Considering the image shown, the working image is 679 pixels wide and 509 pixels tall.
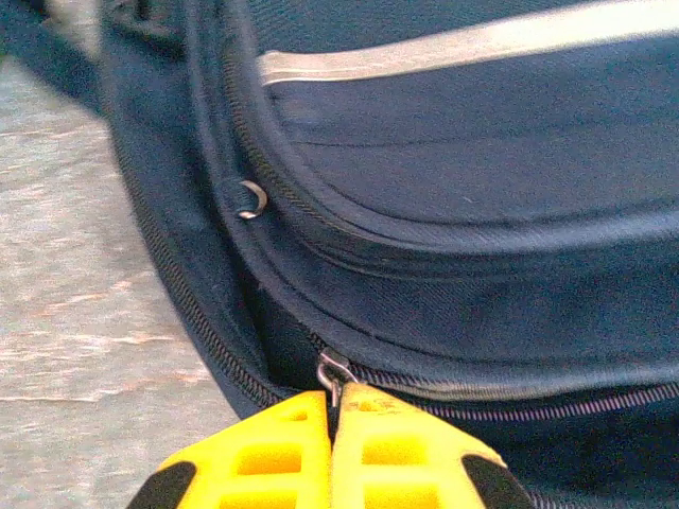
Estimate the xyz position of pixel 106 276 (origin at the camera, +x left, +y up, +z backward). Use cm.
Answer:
(10.2, -0.9, -18.6)

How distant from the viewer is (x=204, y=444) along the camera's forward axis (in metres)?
0.07

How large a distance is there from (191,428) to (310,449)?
12.7 cm

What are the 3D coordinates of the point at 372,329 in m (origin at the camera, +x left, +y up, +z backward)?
(-0.010, -0.019, -0.110)

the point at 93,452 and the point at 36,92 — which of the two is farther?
the point at 36,92

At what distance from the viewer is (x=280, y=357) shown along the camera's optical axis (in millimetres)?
122

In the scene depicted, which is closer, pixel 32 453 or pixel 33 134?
pixel 32 453

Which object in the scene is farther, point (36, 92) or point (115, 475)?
point (36, 92)

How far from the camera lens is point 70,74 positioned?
8.19 inches

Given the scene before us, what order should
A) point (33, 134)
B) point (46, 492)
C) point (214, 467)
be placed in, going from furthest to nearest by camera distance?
point (33, 134) > point (46, 492) > point (214, 467)

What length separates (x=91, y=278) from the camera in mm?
185

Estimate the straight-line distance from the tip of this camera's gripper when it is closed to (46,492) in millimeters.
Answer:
147

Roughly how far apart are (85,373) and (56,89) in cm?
14.1

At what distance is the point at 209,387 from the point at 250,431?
0.382 ft

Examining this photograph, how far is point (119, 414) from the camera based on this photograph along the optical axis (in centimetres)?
17.3

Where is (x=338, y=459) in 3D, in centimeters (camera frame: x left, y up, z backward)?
(-0.1, -3.1, -6.2)

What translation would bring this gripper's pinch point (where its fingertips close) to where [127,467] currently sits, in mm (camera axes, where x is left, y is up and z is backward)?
(85, -51, -75)

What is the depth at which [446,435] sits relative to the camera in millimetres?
68

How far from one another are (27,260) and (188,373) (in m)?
0.09

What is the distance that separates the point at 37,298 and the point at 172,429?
0.273ft

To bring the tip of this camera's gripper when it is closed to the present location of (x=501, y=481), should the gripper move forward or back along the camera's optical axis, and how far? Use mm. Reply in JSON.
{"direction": "back", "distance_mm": 38}

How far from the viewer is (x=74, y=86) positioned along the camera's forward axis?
0.21m

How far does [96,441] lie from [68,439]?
11 millimetres

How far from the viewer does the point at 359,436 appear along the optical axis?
7.0 cm

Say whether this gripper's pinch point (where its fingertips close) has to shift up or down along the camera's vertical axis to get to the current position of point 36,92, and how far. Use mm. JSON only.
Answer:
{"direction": "up", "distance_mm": 116}

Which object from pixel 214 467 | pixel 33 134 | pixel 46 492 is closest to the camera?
pixel 214 467

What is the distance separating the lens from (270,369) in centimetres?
12.1
